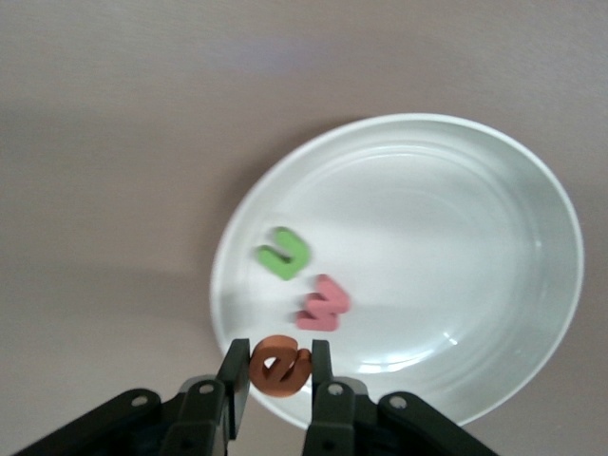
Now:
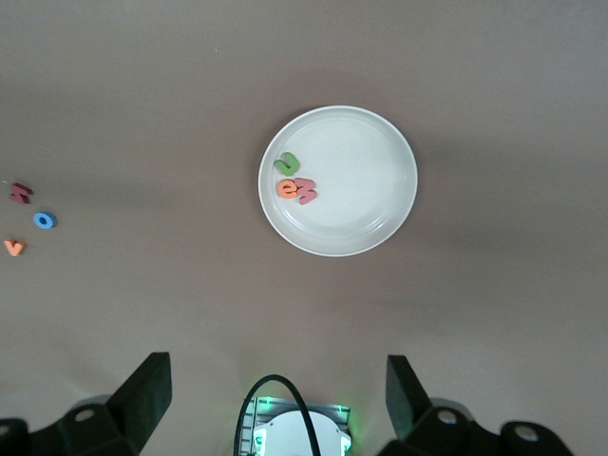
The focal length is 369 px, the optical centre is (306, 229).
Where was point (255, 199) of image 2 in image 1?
[210, 324]
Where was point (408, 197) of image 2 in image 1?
[552, 318]
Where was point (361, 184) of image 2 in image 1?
[445, 291]
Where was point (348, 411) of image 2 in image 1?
out of view
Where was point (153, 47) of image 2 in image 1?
out of view
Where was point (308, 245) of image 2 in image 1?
hidden
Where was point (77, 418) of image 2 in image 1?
on the gripper
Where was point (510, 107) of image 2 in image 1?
out of view
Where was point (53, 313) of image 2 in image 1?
out of view
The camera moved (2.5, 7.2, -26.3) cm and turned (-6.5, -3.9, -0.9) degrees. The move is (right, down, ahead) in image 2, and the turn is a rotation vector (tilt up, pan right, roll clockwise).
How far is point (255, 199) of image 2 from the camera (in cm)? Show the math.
Match in image 1: (210, 324)
Lens distortion: small
With the camera's turn undone = (210, 324) rotated by (6.5, 3.9, 0.9) degrees = (237, 278)
Parallax in y = 278 - 199 = 79 px
Pixels from centre = 278 - 229 = 49 px
Depth = (focal length · move down - pixels from centre · move ahead) / parallax = (369 · 7.2 - 49 · (-26.3)) / 79 = (2656.8 - (-1288.7)) / 79 = 3945.5 / 79 = 49.9 cm
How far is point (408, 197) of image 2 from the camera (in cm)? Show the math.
Match in image 1: (552, 318)
Lens distortion: small
With the camera's turn undone = (552, 318) rotated by (6.5, 3.9, 0.9) degrees = (583, 282)
Parallax in x = 583 - 408 = 175 px
Pixels from centre = 583 - 306 = 277 px
Depth = (focal length · move right - pixels from centre · move ahead) / parallax = (369 · 2.5 - 277 · (-26.3)) / 175 = (922.5 - (-7285.1)) / 175 = 8207.6 / 175 = 46.9 cm
